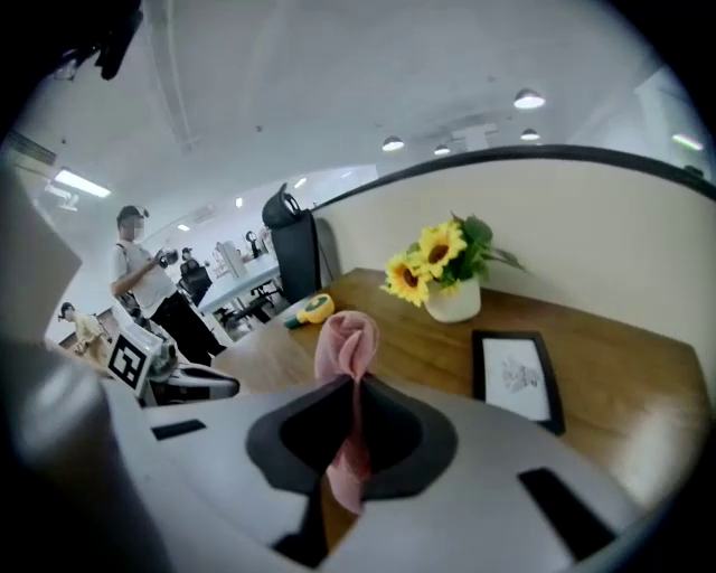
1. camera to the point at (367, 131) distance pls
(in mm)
3571
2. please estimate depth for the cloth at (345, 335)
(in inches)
4.6
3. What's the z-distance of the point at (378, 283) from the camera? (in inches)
19.9
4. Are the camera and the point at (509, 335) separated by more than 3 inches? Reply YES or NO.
YES
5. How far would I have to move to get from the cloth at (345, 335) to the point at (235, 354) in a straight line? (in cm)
45.8
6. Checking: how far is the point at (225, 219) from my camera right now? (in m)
3.143
